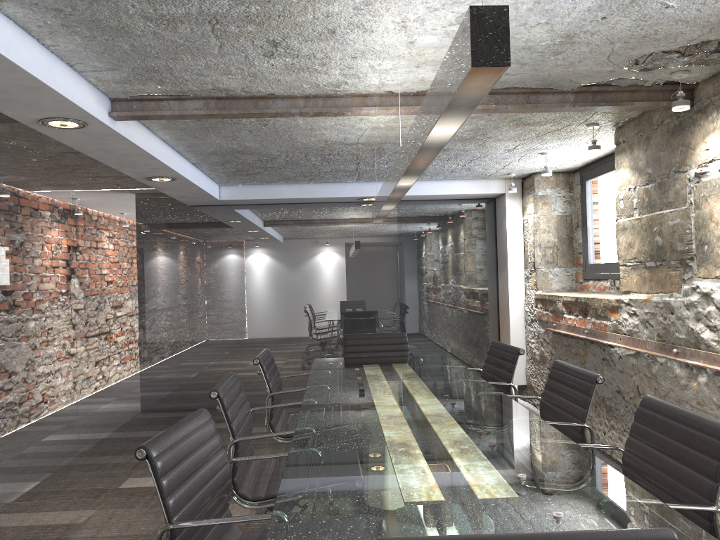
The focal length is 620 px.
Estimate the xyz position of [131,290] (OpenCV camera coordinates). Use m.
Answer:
(-2.19, 0.20, 5.97)

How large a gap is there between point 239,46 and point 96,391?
3640 mm

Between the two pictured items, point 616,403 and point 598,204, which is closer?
point 616,403

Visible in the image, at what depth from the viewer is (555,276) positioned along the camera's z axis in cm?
559

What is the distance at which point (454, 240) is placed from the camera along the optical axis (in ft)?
20.6

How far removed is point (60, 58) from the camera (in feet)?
8.06

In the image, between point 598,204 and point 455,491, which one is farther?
point 598,204

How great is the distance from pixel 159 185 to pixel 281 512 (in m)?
3.84

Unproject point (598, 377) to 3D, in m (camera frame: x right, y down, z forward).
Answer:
(0.95, 0.43, 2.48)

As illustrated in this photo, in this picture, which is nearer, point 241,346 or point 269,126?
point 269,126

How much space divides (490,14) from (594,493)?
1.13 m

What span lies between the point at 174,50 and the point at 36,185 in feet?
7.35

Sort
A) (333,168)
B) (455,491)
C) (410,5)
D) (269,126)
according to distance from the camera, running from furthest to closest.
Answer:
(333,168) > (269,126) > (410,5) > (455,491)

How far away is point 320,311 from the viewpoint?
6232 mm

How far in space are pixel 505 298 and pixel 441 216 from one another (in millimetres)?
1033

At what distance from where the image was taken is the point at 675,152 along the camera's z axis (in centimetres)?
325

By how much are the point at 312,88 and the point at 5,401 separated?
2.58 m

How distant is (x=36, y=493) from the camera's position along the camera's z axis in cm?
379

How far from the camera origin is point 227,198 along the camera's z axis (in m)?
5.80

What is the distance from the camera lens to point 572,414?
257 cm

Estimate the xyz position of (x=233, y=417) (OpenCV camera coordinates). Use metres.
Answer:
(-0.50, 0.58, 2.46)

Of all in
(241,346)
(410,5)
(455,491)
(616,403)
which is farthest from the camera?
(241,346)

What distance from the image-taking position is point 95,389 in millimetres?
5033
